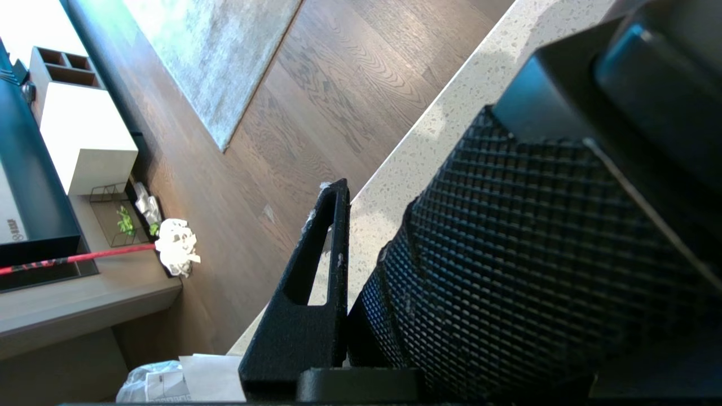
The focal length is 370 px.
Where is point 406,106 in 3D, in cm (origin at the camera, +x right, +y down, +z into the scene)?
(16.9, -35.8, 130.4)

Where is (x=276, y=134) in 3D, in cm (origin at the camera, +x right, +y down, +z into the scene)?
(-40.1, -33.9, 172.7)

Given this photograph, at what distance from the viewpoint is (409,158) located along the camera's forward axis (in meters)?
0.34

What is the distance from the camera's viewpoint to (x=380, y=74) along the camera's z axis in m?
1.35

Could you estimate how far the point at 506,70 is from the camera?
283 millimetres

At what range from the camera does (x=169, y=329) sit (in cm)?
253.4

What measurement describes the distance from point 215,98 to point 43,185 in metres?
1.41

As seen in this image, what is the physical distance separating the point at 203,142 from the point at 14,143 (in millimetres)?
1463

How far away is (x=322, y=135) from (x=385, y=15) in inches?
20.87

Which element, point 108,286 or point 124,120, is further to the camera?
point 124,120

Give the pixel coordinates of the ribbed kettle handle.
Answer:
(536, 254)

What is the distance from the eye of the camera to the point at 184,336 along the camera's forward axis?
2421 mm

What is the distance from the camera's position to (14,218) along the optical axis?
84.44 inches

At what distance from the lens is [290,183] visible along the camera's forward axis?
1705 mm

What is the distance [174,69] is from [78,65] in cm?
97.4

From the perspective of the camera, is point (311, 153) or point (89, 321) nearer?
point (311, 153)

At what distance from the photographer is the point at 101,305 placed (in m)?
1.98

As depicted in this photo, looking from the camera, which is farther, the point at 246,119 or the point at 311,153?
the point at 246,119
